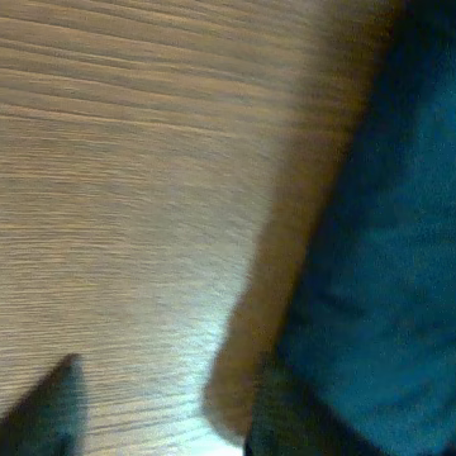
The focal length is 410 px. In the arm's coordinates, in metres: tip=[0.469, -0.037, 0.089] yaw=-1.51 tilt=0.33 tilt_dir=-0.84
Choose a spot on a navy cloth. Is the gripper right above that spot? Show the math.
Navy cloth: at (428, 342)
Spot straight below the gripper: (114, 249)
Error right in the picture ≈ 0.158 m
Error up in the picture ≈ -0.053 m
Picture right, in the arm's axes = (cos(yaw), sin(yaw)) = (cos(-1.51), sin(-1.51)) = (0.061, -0.998)
Picture up, in the arm's axes = (-sin(yaw), cos(yaw)) = (0.998, 0.061)
Move = error right × picture right + error up × picture up = 0.158 × (0.061, -0.998) + (-0.053) × (0.998, 0.061) = (-0.043, -0.161) m
New position = tip + move = (0.469, -0.037) + (-0.043, -0.161) = (0.426, -0.198) m
Length of the move = √((-0.043)² + (-0.161)²) = 0.167 m
Lined up (within 0.02 m)? 0.167 ≥ 0.02, so no
